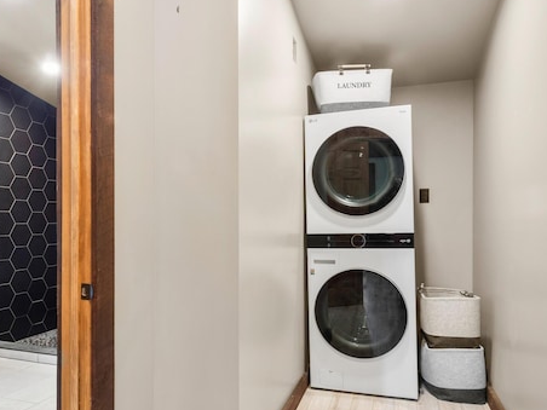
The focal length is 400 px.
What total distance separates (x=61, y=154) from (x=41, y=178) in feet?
10.4

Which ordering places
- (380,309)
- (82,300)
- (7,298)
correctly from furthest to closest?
(7,298) → (380,309) → (82,300)

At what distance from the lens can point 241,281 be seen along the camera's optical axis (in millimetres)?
1498

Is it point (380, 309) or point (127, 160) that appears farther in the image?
point (380, 309)

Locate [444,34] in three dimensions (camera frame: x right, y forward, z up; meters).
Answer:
(1.12, 2.83, 1.12)

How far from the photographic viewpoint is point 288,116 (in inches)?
95.0

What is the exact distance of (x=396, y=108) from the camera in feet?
8.68

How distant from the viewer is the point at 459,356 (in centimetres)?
252

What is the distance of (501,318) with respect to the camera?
2.29m

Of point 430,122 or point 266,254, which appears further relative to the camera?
point 430,122

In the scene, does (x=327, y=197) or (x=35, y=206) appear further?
(x=35, y=206)

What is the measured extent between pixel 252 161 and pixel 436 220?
2.47 meters

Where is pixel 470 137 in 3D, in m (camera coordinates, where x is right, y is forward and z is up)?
(1.65, 3.57, 0.56)

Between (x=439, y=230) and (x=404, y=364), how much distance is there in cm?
146

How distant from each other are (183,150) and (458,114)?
285 cm

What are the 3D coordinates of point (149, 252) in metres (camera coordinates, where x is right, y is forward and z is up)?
(-0.49, 1.56, -0.19)

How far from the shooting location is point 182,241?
1555 millimetres

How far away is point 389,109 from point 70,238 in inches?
81.4

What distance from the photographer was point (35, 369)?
2.94 meters

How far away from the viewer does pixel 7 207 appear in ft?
11.7

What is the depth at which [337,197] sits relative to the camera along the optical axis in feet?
8.89

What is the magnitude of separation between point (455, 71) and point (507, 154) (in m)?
1.47

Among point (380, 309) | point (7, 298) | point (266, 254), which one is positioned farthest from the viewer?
point (7, 298)
